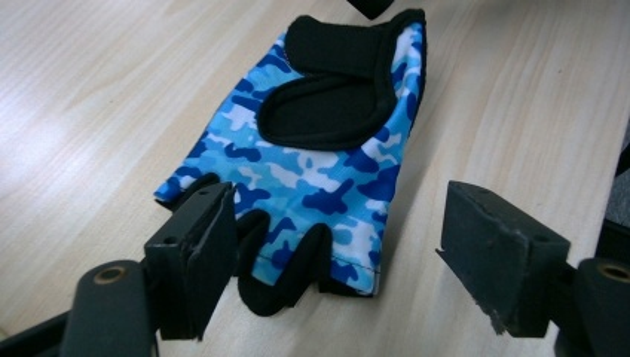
1. what depth is the glove at column 312, row 171 at
No need to be exact. Reply in plain English.
The estimated depth of the glove at column 312, row 171 from the camera is 113 mm.
2. What's the distance from my viewpoint to the spot at column 327, row 140? No need to be exact. Reply in plain English.
Along the camera's viewing axis, the spot at column 327, row 140 is 113 mm out.
3. distance from camera to the spot at column 115, row 84? No need to be exact. Reply in plain English.
The distance from the camera to the spot at column 115, row 84 is 190 mm.
4. If I'm looking through this camera, how far away is the spot at column 376, row 91? No need to be exact. Reply in plain English.
From where the picture was taken, the spot at column 376, row 91 is about 120 mm away.
5. Say whether the spot at column 158, row 152 sits closer to the lens than the spot at column 223, row 249 does. Yes or no?
No
6. How far does the spot at column 382, row 185 lie from the point of view of this shot? No need to be exact. Reply in plain English.
Judging by eye, the spot at column 382, row 185 is 108 mm from the camera.
7. Camera distance of the spot at column 391, row 267? No need to be exact. Reply in plain English.
The camera is separated from the spot at column 391, row 267 by 121 mm.
8. Distance from the glove at column 312, row 171 to the spot at column 327, row 140? No need to be exact. Reply in plain English.
The actual distance between the spot at column 327, row 140 and the glove at column 312, row 171 is close to 12 mm.
